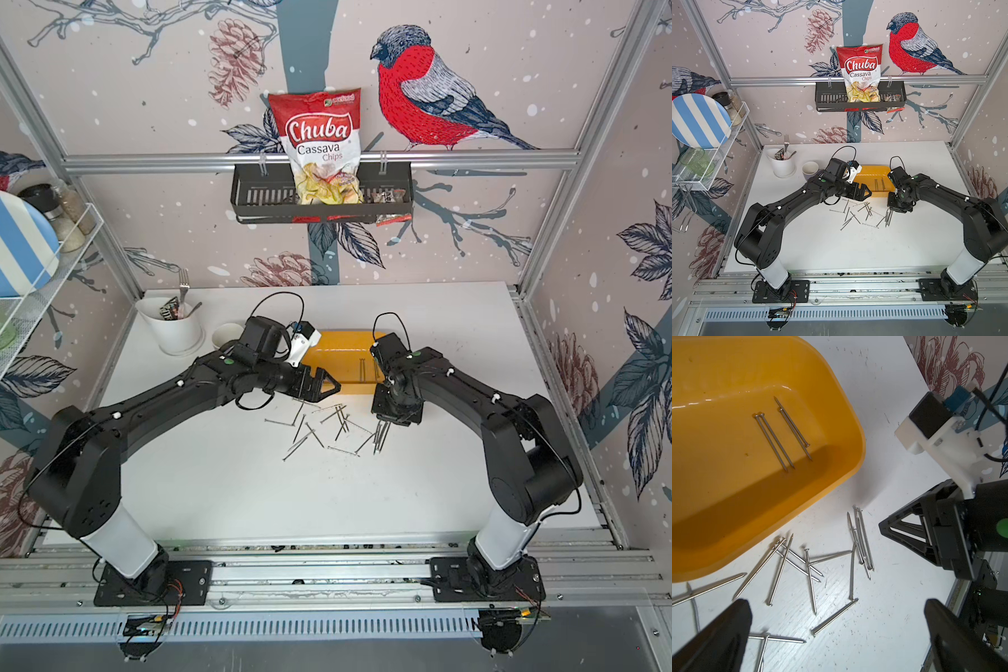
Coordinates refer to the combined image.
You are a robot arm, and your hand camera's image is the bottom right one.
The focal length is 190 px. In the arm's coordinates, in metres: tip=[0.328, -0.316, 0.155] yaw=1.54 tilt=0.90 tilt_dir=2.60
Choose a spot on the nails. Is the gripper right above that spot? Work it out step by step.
Nails: at (781, 568)
Going straight down, the gripper lands at: (774, 581)
Error right in the image ~ 0.007 m
Error up in the image ~ 0.013 m
Image right, in the arm's axes = (cos(yaw), sin(yaw)) = (cos(1.54), sin(1.54)) = (0.031, 1.000)
Image up, in the arm's axes = (-sin(yaw), cos(yaw)) = (-1.000, 0.031)
Move = error right * image right + error up * image up = 0.007 * (0.031, 1.000) + 0.013 * (-1.000, 0.031) = (-0.013, 0.007) m
Goal = tip + move = (0.328, -0.316) + (-0.013, 0.007) = (0.315, -0.309) m
Distance to move = sqrt((-0.013)**2 + 0.007**2) = 0.015 m
Lined up (within 0.02 m)? 0.015 < 0.02, so yes
